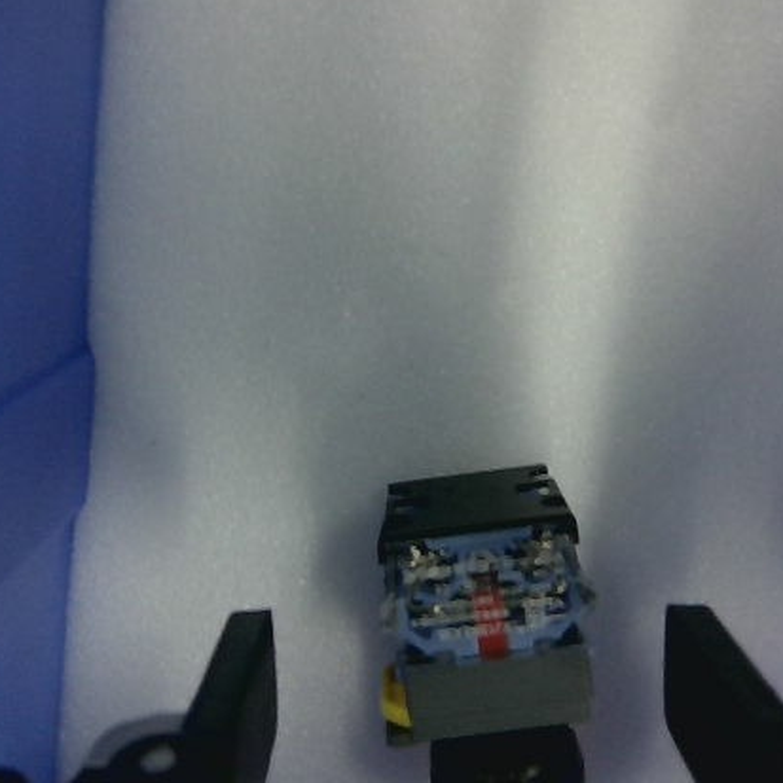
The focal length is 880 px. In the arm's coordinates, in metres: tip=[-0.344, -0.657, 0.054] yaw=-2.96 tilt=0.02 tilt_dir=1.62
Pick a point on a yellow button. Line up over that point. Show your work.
Yellow button: pixel (395, 700)
Going straight down, the gripper lands at: (466, 645)
Offset right in the image: about -0.013 m
Offset up in the image: about -0.011 m
Image right, in the arm's axes = (cos(yaw), sin(yaw)) = (cos(-2.96), sin(-2.96)) = (-0.984, -0.181)
Image up, in the arm's axes = (-sin(yaw), cos(yaw)) = (0.181, -0.984)
Move = offset right * image right + offset up * image up = -0.013 * (-0.984, -0.181) + (-0.011) * (0.181, -0.984) = (0.011, 0.013) m
New position = tip + move = (-0.344, -0.657) + (0.011, 0.013) = (-0.333, -0.644) m
Length of the move = sqrt(0.011^2 + 0.013^2) = 0.017 m
Lined up before the move (within 0.02 m)? 0.017 < 0.02, so yes
